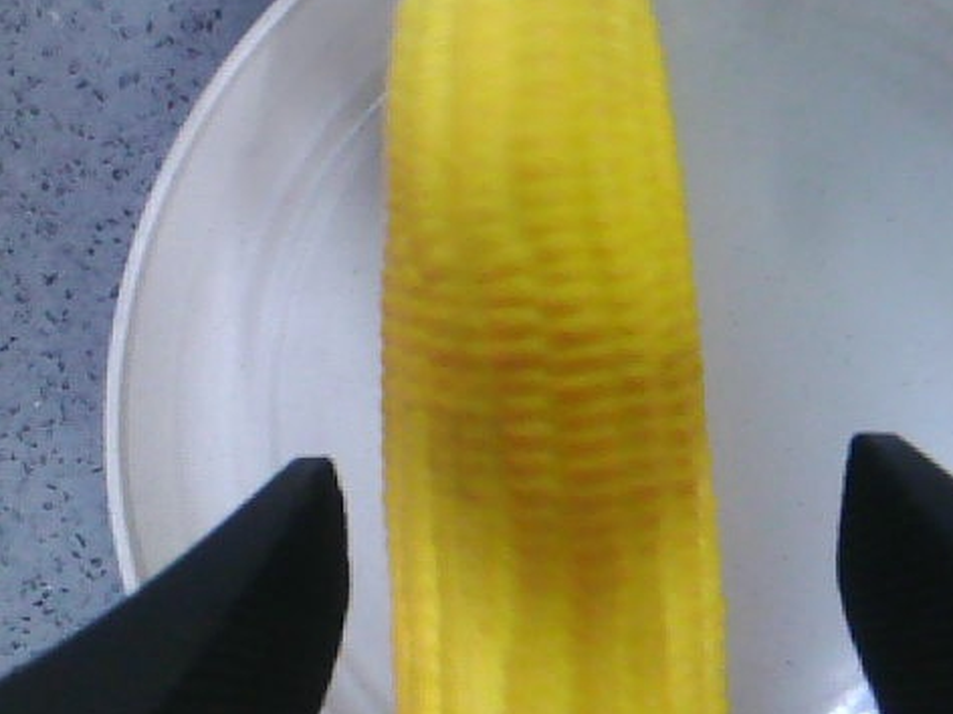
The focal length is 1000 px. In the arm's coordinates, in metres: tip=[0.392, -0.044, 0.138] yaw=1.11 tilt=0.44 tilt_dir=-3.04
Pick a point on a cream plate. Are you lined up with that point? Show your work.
Cream plate: pixel (935, 182)
Spot straight below the gripper: (593, 512)
Error right in the image ~ 0.045 m
Error up in the image ~ 0.044 m
Image right, in the arm's axes = (cos(yaw), sin(yaw)) = (cos(1.11), sin(1.11)) = (0.445, 0.896)
Image up, in the arm's axes = (-sin(yaw), cos(yaw)) = (-0.896, 0.445)
Move = error right * image right + error up * image up = 0.045 * (0.445, 0.896) + 0.044 * (-0.896, 0.445) = (-0.019, 0.060) m
Target = tip + move = (0.392, -0.044) + (-0.019, 0.060) = (0.373, 0.016) m
Length of the move = sqrt((-0.019)**2 + 0.060**2) = 0.063 m
Lined up (within 0.02 m)? 0.063 >= 0.02, so no
